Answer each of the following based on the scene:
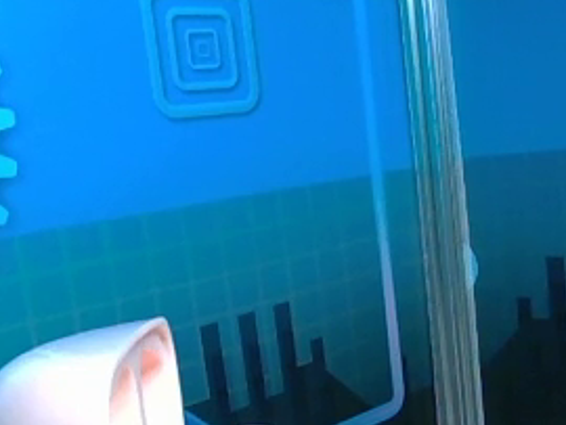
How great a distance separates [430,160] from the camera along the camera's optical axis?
35.09 inches

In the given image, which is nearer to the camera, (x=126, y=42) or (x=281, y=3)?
(x=126, y=42)

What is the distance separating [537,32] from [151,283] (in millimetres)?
444

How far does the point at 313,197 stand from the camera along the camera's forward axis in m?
0.807

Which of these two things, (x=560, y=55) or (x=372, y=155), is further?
(x=372, y=155)

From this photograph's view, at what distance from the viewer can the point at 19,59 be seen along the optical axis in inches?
24.30

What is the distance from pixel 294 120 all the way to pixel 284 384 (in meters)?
0.253

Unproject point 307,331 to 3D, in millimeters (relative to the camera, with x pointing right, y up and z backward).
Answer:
(23, -118, -798)

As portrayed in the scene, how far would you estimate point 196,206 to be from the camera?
2.351ft

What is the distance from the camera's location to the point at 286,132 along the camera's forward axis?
786mm

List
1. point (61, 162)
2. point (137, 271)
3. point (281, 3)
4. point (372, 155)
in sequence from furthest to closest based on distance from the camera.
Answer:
point (372, 155) → point (281, 3) → point (137, 271) → point (61, 162)

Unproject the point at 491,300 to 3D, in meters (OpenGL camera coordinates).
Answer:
(0.227, -0.097, -0.889)

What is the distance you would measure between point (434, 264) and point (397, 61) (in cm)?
22.4

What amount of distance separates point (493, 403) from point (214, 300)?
0.372m

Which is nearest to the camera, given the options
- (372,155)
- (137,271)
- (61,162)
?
(61,162)

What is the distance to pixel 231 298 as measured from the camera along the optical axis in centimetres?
73.7

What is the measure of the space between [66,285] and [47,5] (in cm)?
21.5

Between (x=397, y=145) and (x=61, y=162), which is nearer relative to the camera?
(x=61, y=162)

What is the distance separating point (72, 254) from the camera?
2.095 ft

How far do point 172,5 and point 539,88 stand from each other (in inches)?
14.38

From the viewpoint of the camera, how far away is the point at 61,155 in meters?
0.636

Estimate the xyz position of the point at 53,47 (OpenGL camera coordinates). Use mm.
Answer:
(-176, 126, -635)

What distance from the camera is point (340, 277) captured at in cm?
82.8
